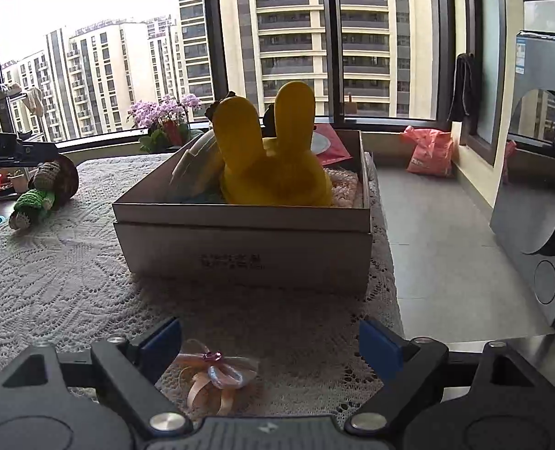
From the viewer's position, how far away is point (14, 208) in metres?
0.371

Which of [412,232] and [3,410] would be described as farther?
[412,232]

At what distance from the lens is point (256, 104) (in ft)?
6.558

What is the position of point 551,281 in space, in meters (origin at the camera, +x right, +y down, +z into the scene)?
(0.824, 0.156, 0.771)

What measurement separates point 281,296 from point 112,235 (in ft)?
0.687

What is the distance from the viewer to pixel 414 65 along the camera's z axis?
1.745 metres

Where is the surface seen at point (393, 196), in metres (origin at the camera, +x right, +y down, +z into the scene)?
(0.559, -0.142, 1.577)

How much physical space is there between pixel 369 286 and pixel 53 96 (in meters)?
2.750

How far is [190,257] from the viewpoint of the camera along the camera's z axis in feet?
0.825

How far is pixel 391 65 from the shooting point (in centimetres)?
176.3

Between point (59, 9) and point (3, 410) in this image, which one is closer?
point (3, 410)

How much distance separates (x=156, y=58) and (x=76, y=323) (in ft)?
6.958

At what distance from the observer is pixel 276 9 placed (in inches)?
65.57

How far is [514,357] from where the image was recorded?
7.4 cm

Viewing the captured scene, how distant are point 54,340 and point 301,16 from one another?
1.963m

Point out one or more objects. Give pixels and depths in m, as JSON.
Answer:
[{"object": "yellow plush rabbit", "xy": [273, 161], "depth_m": 0.249}, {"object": "cardboard box", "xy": [246, 248], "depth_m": 0.236}, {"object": "pink ribbon bow", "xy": [218, 372], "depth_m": 0.172}, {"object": "doll", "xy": [45, 193], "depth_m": 0.395}]

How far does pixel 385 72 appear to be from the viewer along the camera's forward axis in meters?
1.792

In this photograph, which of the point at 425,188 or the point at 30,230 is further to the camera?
the point at 425,188
